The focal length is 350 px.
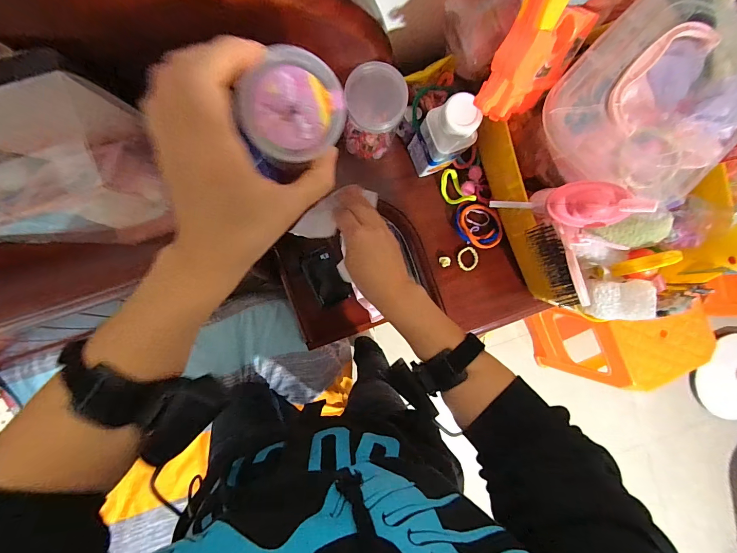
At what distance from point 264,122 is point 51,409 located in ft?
0.76

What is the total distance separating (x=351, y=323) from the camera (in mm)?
707

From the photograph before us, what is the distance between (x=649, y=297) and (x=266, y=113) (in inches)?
14.38

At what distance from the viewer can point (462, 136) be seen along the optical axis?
13.80 inches

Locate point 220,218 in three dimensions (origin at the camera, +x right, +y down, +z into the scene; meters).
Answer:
(-0.092, -0.036, 0.217)

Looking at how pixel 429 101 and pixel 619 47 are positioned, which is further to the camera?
pixel 429 101

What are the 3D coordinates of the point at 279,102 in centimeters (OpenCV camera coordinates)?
(-5.5, -10.7, 21.4)

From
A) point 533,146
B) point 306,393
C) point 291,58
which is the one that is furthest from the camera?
point 306,393

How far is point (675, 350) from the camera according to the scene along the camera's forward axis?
93.2 centimetres

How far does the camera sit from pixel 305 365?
799 mm

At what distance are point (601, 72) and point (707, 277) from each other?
10.05 inches

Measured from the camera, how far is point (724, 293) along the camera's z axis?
120.8cm

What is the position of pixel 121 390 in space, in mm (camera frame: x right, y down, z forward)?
(-169, 78, 238)

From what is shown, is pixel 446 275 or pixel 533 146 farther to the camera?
pixel 446 275

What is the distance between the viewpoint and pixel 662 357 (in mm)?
940

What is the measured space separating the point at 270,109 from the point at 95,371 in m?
0.21

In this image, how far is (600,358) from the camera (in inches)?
41.82

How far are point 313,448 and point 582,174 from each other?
1.266 ft

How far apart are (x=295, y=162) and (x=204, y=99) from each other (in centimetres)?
6.1

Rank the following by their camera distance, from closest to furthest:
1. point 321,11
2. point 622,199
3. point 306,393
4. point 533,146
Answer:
1. point 321,11
2. point 622,199
3. point 533,146
4. point 306,393

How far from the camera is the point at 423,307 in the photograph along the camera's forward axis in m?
0.38

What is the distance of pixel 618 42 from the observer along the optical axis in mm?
310
